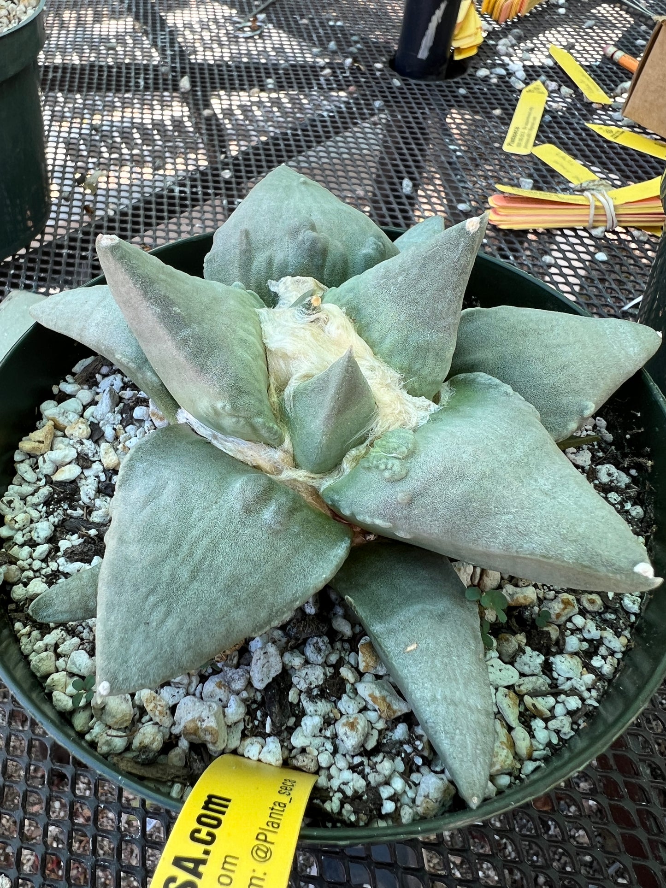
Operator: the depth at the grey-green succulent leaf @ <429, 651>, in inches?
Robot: Roughly 8.5 in
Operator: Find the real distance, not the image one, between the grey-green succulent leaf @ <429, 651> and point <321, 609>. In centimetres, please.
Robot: Roughly 4.3 cm
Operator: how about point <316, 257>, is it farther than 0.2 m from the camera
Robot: Yep
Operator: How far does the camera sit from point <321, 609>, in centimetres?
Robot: Roughly 25.1 cm
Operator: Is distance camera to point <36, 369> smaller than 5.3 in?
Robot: Nope
